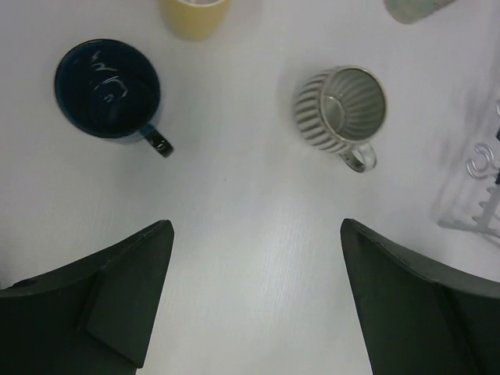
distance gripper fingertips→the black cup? 28.8 cm.
